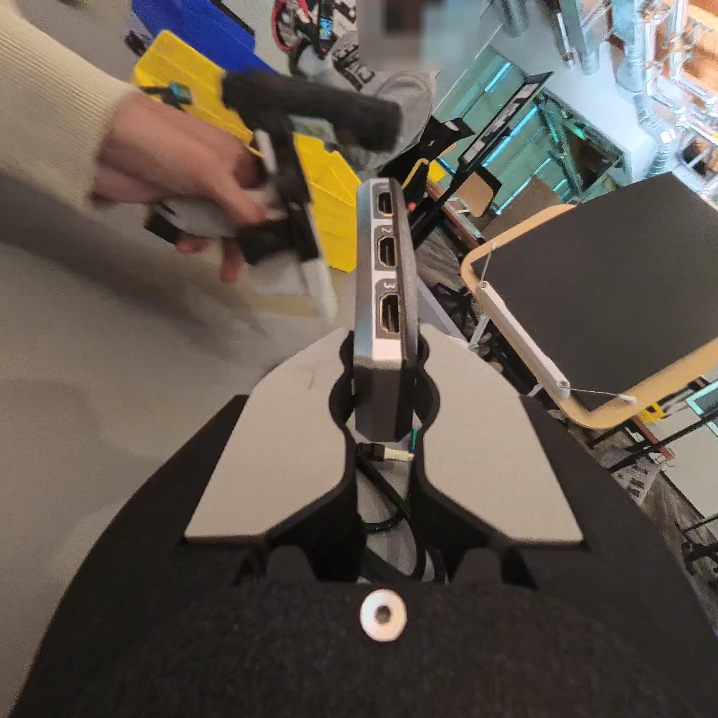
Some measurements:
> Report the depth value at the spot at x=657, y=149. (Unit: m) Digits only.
4.189
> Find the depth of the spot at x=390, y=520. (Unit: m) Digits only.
0.297
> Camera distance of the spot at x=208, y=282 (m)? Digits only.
0.360
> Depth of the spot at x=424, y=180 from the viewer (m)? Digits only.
1.583
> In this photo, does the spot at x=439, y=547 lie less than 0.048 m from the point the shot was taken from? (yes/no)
no
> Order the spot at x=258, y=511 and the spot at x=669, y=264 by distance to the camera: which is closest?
spot at x=258, y=511
